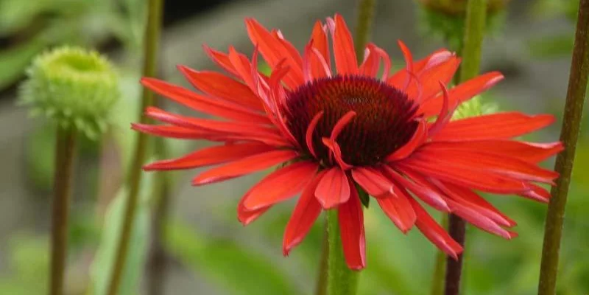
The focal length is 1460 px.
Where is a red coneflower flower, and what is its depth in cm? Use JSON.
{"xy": [353, 136], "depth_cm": 36.0}
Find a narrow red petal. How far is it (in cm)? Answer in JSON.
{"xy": [210, 155], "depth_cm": 33.7}
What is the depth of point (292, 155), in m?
0.345
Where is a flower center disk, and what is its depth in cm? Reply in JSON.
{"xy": [363, 129], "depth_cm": 36.3}
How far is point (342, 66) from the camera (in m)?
0.380
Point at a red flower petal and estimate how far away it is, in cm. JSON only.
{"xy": [503, 148], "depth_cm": 33.5}
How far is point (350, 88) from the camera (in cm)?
37.2
